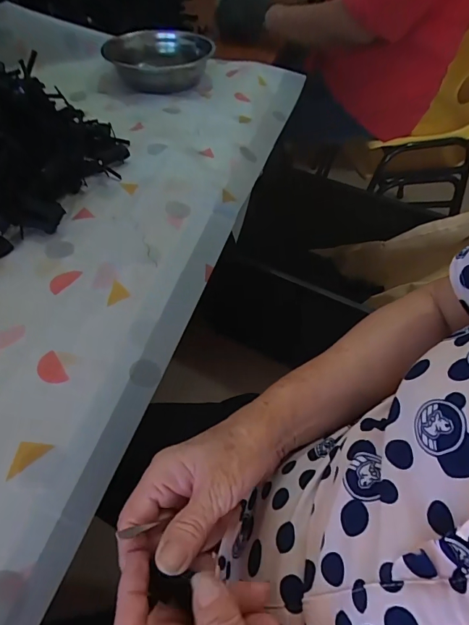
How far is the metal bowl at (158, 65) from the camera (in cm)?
77.4
